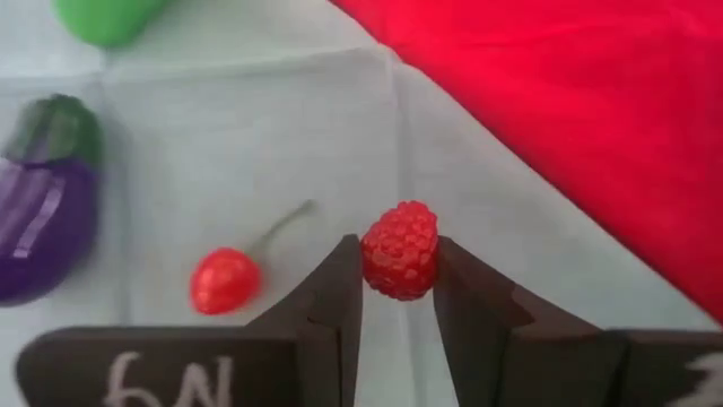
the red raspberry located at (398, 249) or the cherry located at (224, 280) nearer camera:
red raspberry
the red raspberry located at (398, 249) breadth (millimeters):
20
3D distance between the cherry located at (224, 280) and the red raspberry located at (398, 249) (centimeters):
6.4
